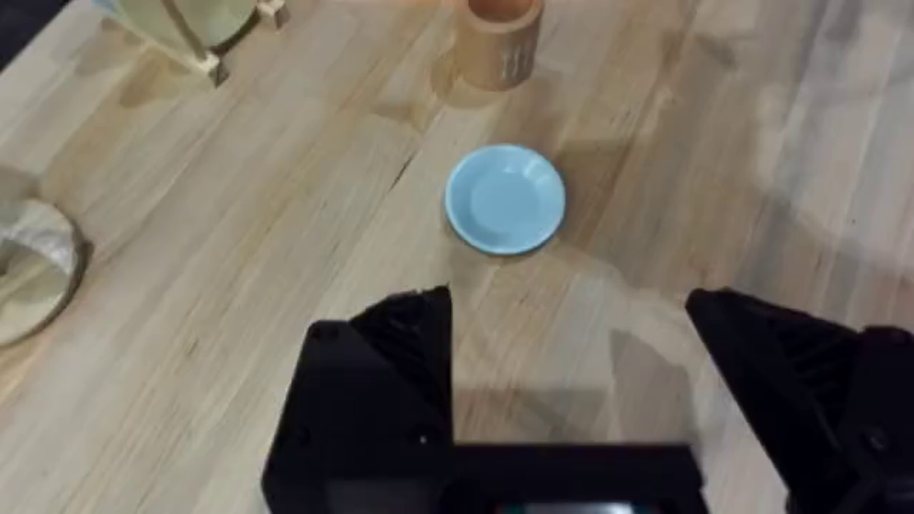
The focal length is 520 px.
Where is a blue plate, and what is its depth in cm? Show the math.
Position in the image: (504, 199)
Edge pixels: (444, 199), (564, 199)
Size in pixels = 564 - 444 = 120 px
Real size ≈ 7.9 cm
Distance from the camera = focal length · real size / size in pixels = 520 · 7.9 / 120 = 34.2 cm
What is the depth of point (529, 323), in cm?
32.3
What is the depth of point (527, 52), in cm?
36.2
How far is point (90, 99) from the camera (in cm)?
38.5
